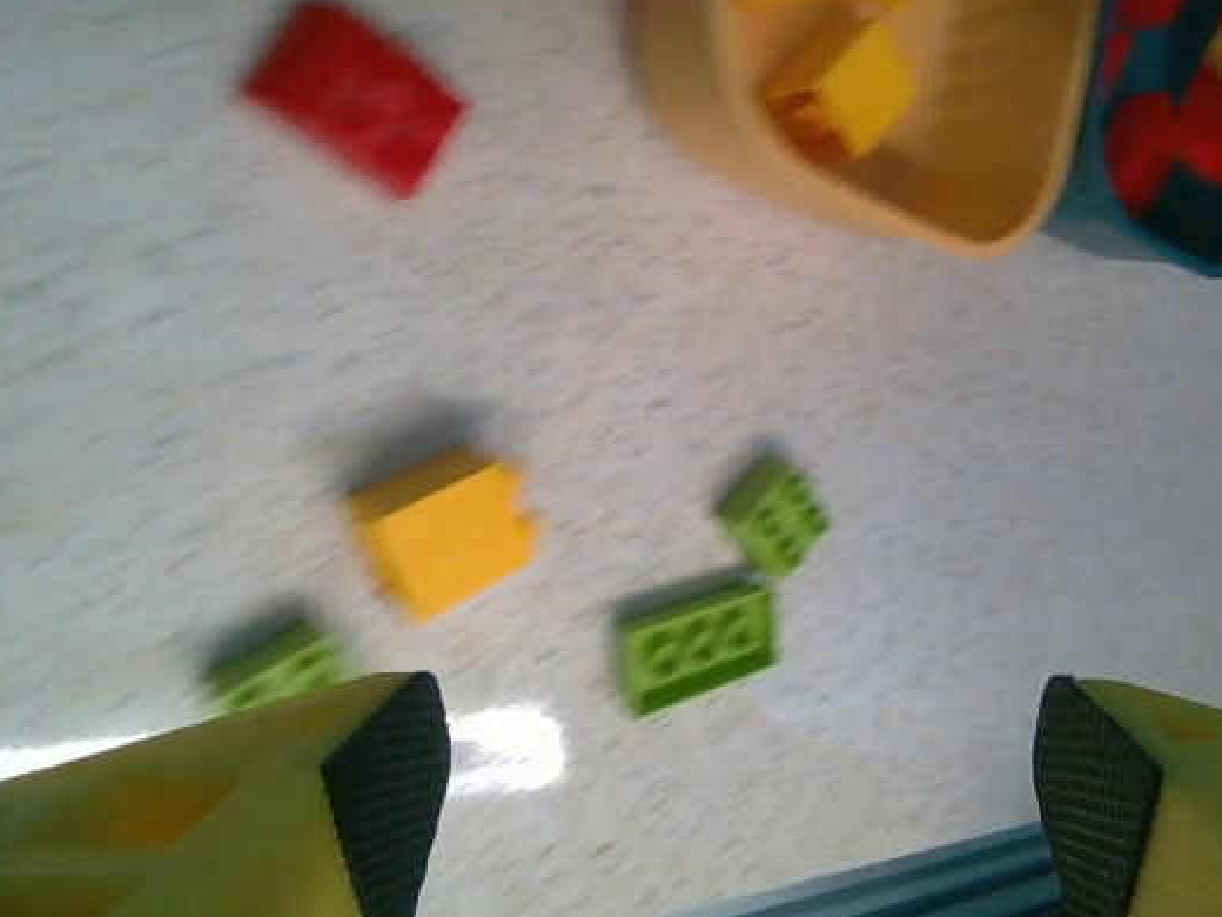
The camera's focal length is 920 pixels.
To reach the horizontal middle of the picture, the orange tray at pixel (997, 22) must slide left.
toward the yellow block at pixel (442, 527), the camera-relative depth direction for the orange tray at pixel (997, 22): closer
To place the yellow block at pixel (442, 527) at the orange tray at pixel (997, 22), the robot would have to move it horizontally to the right in the image.
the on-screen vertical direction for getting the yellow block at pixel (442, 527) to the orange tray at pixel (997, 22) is up
